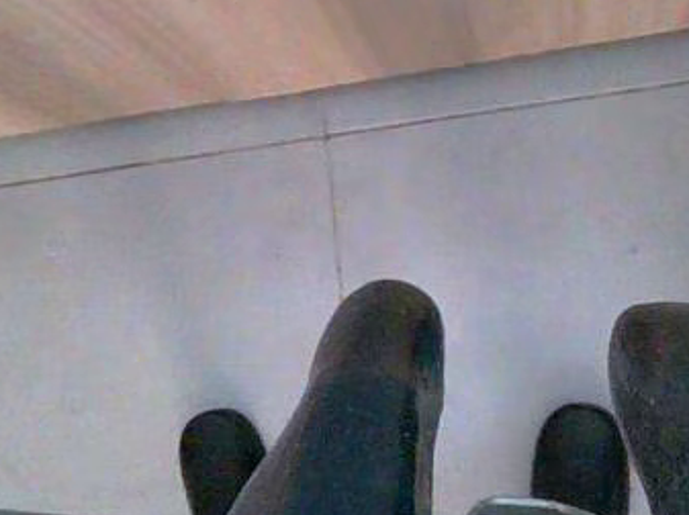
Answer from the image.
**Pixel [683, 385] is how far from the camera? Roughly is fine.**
3 inches

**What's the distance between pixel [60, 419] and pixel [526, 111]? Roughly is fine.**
19 inches

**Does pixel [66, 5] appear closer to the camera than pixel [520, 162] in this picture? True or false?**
true

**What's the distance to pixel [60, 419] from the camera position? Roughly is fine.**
29 inches

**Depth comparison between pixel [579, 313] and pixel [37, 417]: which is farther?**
pixel [37, 417]

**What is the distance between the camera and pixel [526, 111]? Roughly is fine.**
26 inches

